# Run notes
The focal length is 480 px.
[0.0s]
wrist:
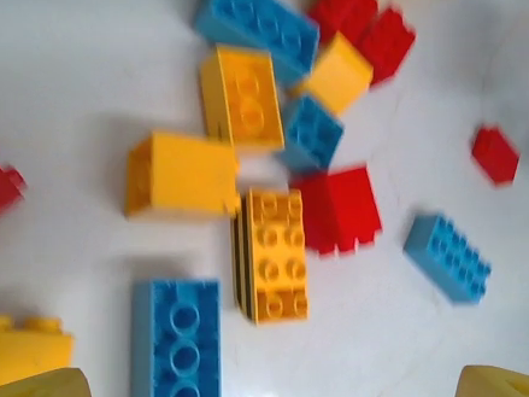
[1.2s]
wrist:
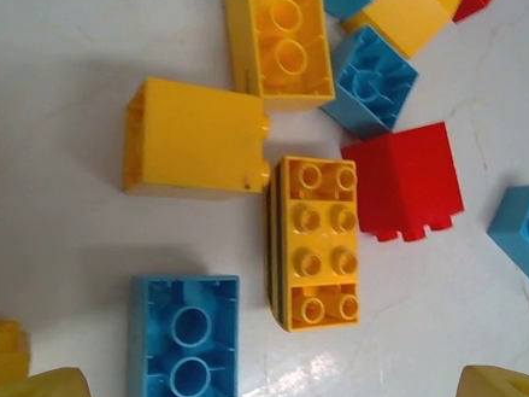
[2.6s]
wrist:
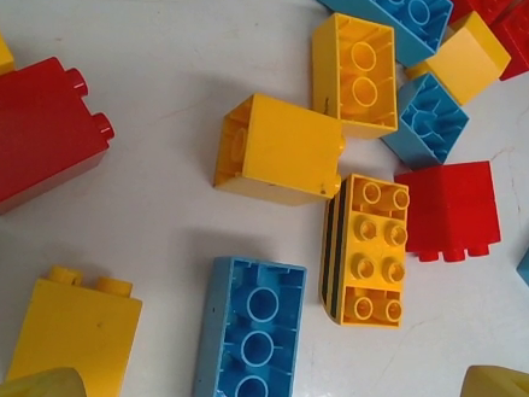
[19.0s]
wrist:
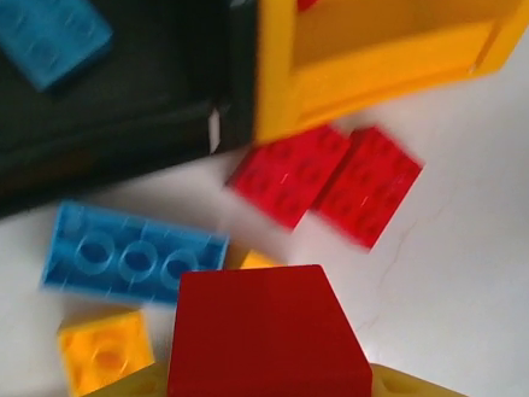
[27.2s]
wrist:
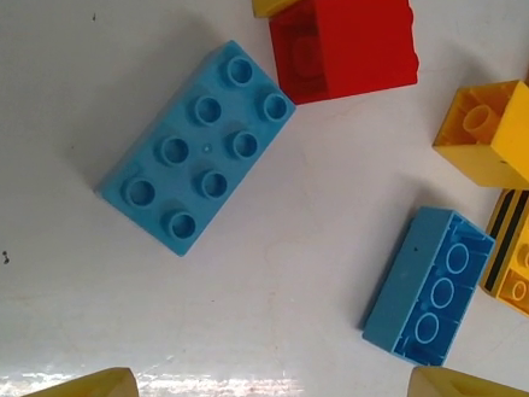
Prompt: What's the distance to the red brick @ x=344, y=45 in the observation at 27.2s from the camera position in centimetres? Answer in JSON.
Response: {"value_cm": 15}

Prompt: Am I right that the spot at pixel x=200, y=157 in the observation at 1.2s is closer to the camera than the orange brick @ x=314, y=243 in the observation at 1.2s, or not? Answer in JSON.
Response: {"value": true}

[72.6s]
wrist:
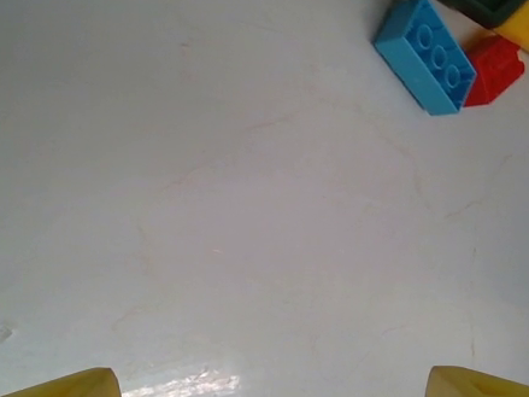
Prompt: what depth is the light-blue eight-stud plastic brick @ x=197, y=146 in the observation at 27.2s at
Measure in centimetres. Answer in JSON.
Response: {"value_cm": 15}

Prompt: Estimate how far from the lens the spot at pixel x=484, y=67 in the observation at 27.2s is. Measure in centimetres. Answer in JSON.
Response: {"value_cm": 23}

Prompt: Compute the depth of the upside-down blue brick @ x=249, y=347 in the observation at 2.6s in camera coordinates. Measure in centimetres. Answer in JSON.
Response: {"value_cm": 18}

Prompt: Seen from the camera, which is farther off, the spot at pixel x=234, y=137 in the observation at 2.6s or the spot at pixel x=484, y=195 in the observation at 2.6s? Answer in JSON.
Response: {"value": "spot at pixel x=484, y=195 in the observation at 2.6s"}

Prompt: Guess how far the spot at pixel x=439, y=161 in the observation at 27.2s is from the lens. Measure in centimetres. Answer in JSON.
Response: {"value_cm": 22}

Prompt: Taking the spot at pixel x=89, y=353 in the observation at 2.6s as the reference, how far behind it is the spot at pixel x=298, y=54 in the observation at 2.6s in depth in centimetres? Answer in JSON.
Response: {"value_cm": 8}

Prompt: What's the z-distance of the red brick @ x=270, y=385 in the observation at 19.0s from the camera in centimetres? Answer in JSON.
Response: {"value_cm": 7}

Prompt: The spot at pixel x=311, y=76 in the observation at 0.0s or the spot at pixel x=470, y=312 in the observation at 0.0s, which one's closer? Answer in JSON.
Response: {"value": "spot at pixel x=311, y=76 in the observation at 0.0s"}

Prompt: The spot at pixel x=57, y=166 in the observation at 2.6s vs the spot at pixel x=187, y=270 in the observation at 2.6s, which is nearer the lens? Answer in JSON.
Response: {"value": "spot at pixel x=57, y=166 in the observation at 2.6s"}

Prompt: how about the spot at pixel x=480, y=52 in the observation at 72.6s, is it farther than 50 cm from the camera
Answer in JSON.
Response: {"value": false}

